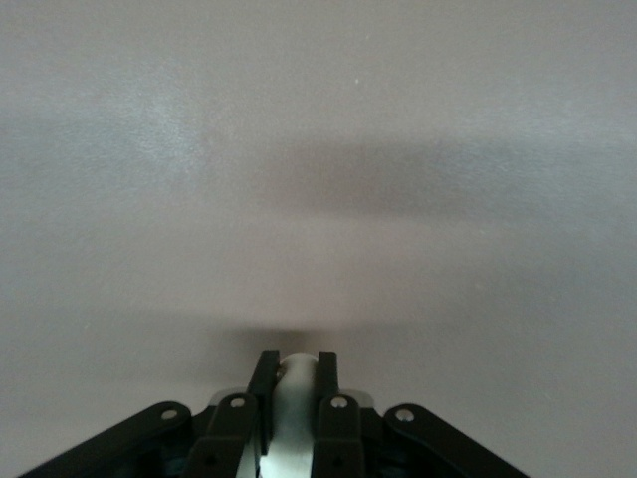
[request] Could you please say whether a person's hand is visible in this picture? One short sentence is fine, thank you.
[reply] No, there is no person's hand in view.
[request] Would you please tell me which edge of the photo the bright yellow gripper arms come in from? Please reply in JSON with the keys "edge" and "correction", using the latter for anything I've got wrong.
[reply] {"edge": "bottom", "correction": "The gripper arms are black, not bright yellow."}
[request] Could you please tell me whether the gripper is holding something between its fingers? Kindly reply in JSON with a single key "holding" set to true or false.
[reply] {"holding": true}
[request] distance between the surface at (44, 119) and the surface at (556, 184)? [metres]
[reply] About 0.216 metres.
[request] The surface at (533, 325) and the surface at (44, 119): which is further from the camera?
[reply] The surface at (533, 325).
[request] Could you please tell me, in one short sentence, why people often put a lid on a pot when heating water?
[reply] A lid keeps the heat in, so the water boils sooner.
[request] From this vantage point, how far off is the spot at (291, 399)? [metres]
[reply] About 0.134 metres.
